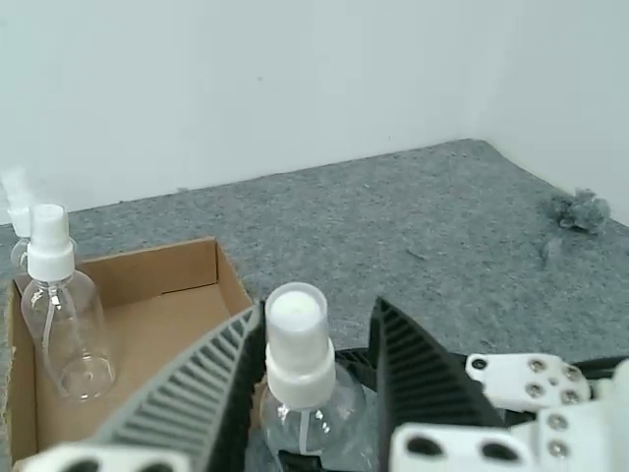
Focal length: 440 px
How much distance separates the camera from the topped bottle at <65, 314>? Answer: 26.4 centimeters.
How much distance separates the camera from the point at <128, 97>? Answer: 44.3 centimeters.
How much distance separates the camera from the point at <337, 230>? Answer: 51.4 centimeters.
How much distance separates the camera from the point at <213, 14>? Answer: 44.4 centimeters.
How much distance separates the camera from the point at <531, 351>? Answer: 40.5 centimeters.
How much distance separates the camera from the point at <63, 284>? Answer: 25.7 centimeters.
